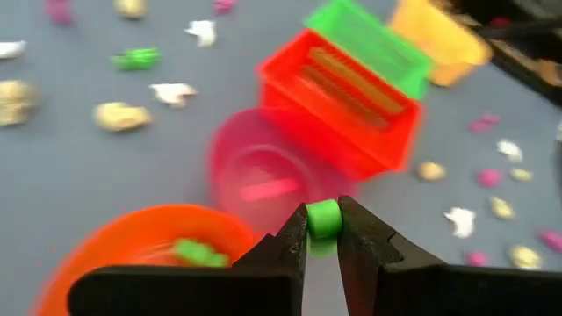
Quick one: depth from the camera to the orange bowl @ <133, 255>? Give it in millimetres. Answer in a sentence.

The orange bowl @ <133, 255> sits 174 mm from the camera.

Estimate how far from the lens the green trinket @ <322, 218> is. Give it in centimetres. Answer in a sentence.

The distance from the camera to the green trinket @ <322, 218> is 8.9 cm.

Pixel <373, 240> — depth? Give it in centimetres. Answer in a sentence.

The camera sees pixel <373, 240> at a depth of 6.9 cm.

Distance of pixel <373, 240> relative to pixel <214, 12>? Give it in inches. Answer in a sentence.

Going straight from pixel <214, 12> to pixel <373, 240> covers 14.5 in.

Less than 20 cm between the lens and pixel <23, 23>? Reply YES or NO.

NO

